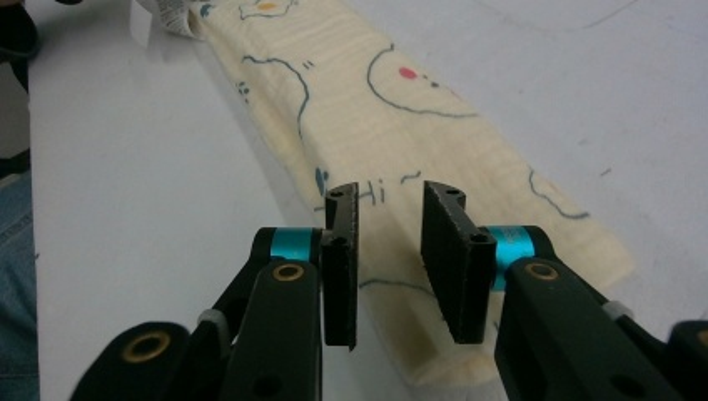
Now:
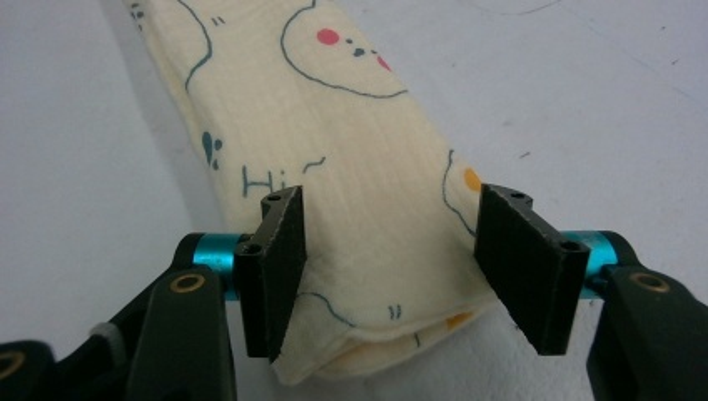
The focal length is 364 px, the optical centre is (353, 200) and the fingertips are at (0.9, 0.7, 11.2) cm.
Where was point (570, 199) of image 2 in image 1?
[661, 213]
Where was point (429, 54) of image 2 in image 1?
[497, 83]
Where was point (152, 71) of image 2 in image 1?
[258, 136]
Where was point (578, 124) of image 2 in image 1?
[665, 132]
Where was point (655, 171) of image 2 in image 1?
out of view
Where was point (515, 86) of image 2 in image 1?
[588, 102]
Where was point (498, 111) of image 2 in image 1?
[572, 130]
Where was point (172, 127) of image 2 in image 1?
[282, 182]
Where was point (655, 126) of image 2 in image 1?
out of view
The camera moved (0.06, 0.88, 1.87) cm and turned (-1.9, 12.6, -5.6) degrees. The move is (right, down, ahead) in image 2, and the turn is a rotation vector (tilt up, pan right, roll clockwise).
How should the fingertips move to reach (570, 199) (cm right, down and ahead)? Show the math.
In image 1: (661, 213)
Lens distortion: small
With the camera's turn undone = (661, 213) rotated by (1.9, -12.6, 5.6) degrees = (542, 222)
Shift in x = 542 - 570 = -28 px
Pixels from centre = 542 - 353 = 189 px
Depth = (focal length · move right - pixels from centre · move ahead) / shift = (364 · 0.06 - 189 · 1.87) / (-28) = (21.84 - 353.43) / (-28) = -331.59 / (-28) = 11.8 cm
Right of the camera = (x - centre x) · depth / focal length = (570 - 353) · 11.8 / 364 = 7.0 cm
Down from the camera = (y - centre y) · depth / focal length = (199 - 200) · 11.8 / 364 = 0.0 cm
From the fingertips = (right, down, depth) - fingertips = (7.0, 0.0, 11.8) - (0.9, 0.7, 11.2) = (6.1, -0.7, 0.6) cm
Would the fingertips close on that exact spot? no
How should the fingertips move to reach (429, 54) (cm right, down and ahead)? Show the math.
In image 1: (497, 83)
Lens distortion: small
With the camera's turn undone = (497, 83) rotated by (1.9, -12.6, 5.6) degrees = (422, 87)
Shift in y = 87 - 54 = 33 px
Pixels from centre = 87 - 200 = -113 px
Depth = (focal length · move down - pixels from centre · move ahead) / shift = (364 · 0.88 - (-113) · 1.87) / 33 = (320.32 - (-211.31)) / 33 = 531.63 / 33 = 16.1 cm
Right of the camera = (x - centre x) · depth / focal length = (429 - 353) · 16.1 / 364 = 3.4 cm
Down from the camera = (y - centre y) · depth / focal length = (54 - 200) · 16.1 / 364 = -6.5 cm
From the fingertips = (right, down, depth) - fingertips = (3.4, -6.5, 16.1) - (0.9, 0.7, 11.2) = (2.5, -7.2, 4.9) cm
Would the fingertips close on that exact spot? no
